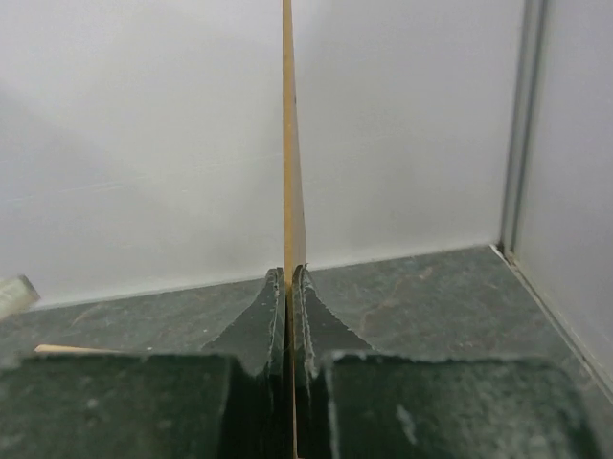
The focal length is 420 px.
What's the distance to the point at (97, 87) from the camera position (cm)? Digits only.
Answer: 64.9
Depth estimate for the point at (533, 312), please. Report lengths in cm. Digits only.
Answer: 63.7
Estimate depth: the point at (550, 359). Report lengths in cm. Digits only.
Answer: 56.3
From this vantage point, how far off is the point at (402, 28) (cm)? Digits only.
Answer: 61.5
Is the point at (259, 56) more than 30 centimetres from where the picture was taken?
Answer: Yep
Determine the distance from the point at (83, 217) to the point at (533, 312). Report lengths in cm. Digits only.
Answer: 79.1
